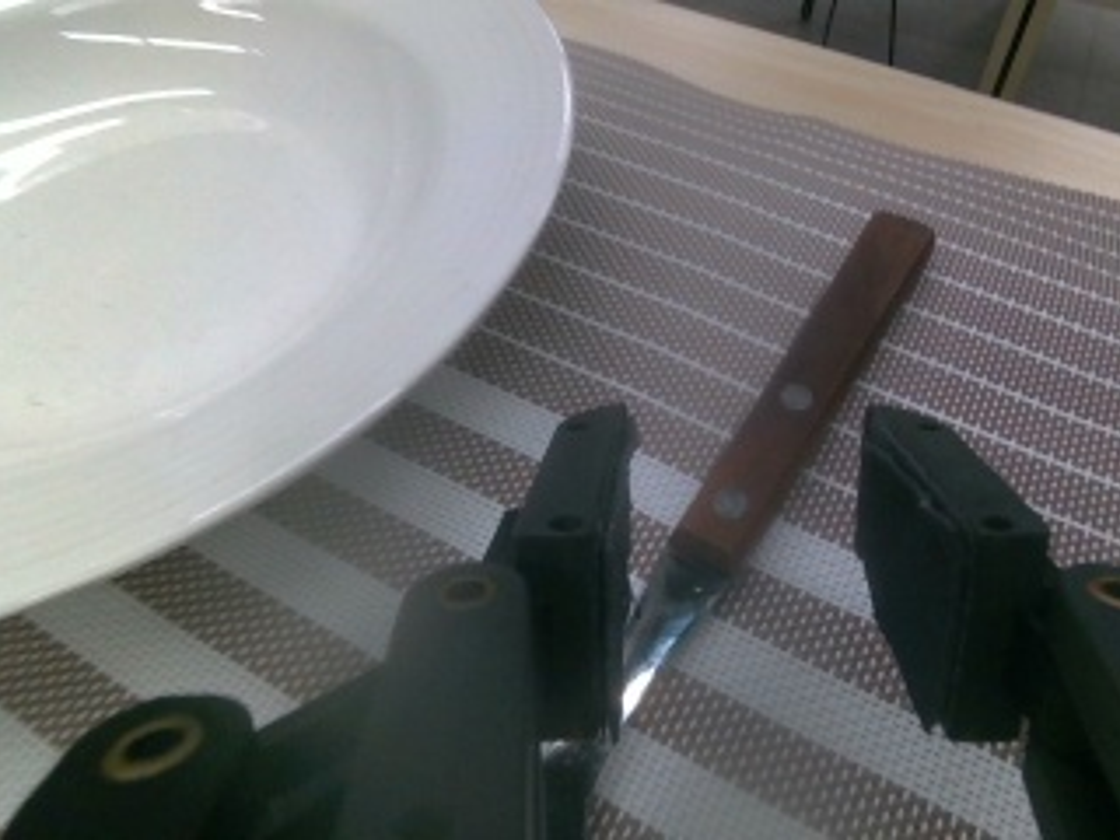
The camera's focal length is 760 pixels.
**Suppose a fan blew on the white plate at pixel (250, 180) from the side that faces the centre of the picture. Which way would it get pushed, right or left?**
left

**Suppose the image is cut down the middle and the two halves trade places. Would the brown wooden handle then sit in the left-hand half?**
yes

